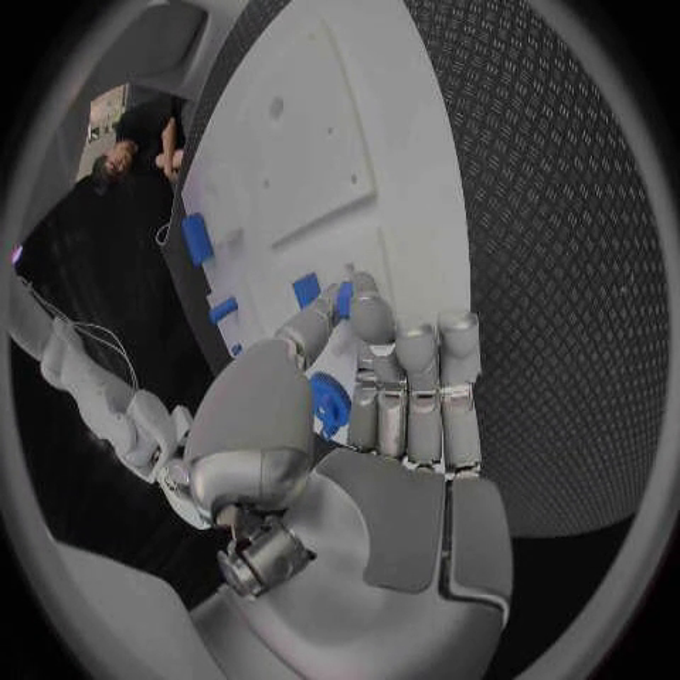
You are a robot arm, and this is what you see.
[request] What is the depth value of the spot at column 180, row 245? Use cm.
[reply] 33.4 centimetres
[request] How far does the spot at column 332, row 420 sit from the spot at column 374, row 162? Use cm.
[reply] 19.7 centimetres
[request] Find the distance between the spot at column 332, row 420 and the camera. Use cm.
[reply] 21.0 centimetres
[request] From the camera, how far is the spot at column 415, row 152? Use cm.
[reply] 8.4 centimetres
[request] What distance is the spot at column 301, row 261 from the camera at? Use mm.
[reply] 152 millimetres
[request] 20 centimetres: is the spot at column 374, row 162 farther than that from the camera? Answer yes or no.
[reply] No
